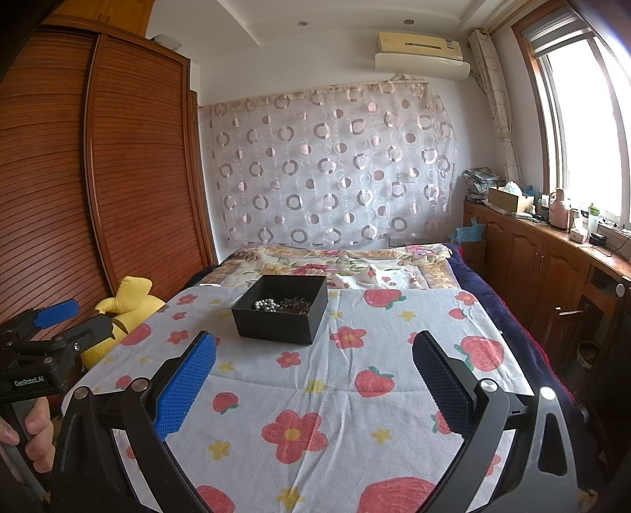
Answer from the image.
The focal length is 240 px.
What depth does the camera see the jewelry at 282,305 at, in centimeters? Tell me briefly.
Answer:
Estimated at 44.6 cm.
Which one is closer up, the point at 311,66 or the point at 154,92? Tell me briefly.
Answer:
It looks like the point at 154,92 is nearer.
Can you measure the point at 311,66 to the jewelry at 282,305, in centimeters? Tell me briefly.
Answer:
Somewhere around 222.1 cm.
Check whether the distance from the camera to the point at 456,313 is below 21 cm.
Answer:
no
